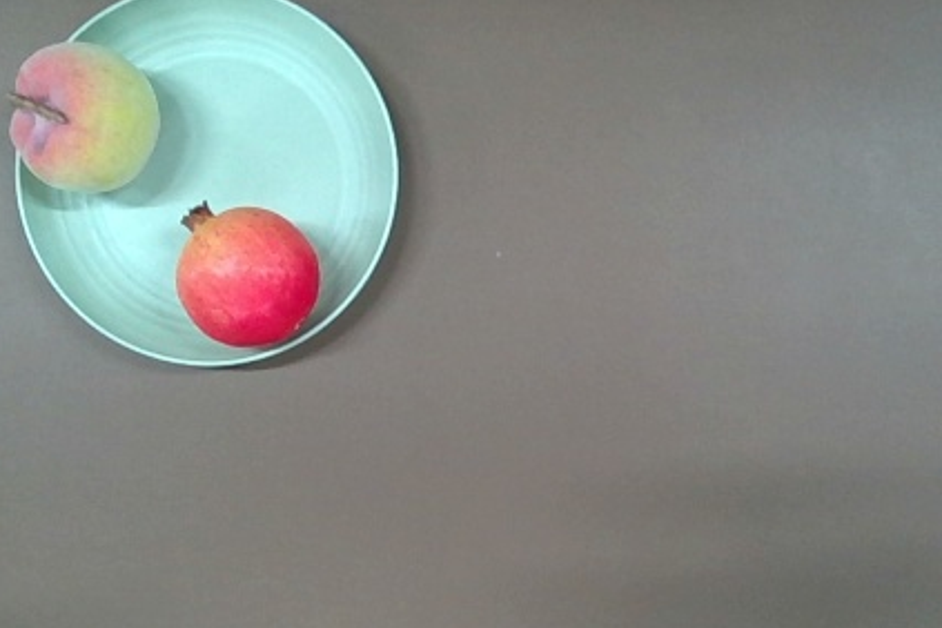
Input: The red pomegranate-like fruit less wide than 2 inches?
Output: No
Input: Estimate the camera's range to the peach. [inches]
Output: 18.2
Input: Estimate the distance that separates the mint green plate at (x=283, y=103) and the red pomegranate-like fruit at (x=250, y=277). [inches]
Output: 5.1
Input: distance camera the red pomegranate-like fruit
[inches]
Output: 18.6
